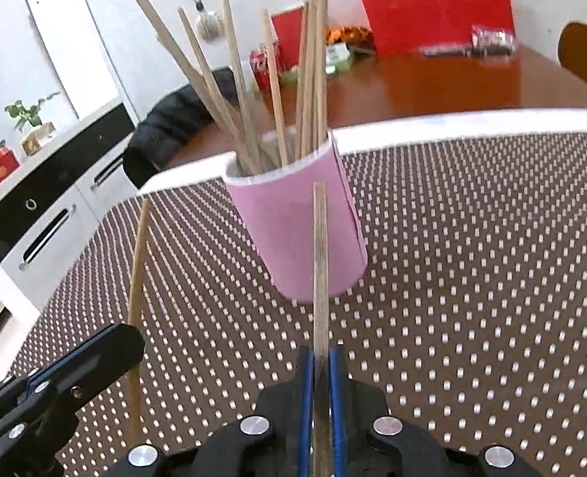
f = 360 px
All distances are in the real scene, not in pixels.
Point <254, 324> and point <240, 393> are 6.0 cm apart.
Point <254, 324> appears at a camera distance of 27.2 cm.
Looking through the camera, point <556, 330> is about 17.4 cm away.
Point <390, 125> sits 47.2 cm from the camera.
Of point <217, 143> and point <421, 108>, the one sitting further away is point <217, 143>.
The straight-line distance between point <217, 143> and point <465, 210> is 50.2 cm.
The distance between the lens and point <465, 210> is 29.0 cm.
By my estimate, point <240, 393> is 22.6 cm from the camera.
